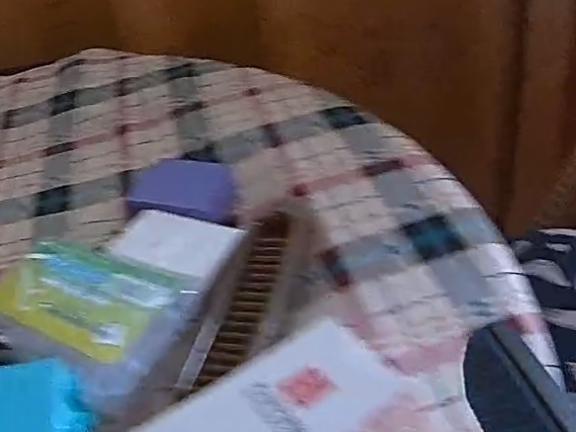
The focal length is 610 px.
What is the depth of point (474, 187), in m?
0.518
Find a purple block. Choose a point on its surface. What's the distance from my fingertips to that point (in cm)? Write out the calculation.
Where the fingertips would meet: at (233, 325), depth ~ 12.9 cm
Purple block: at (184, 187), depth ~ 27.6 cm
Forward = object depth - fingertip depth = 27.6 - 12.9 = 14.7 cm
Right of the fingertips ~ -2.1 cm
Down from the fingertips ~ -2.3 cm
Straight-line distance = sqrt(forward**2 + right**2 + down**2) = sqrt(14.7**2 + (-2.1)**2 + (-2.3)**2) = 15.0 cm
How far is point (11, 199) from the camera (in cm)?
32.4
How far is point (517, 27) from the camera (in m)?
0.428
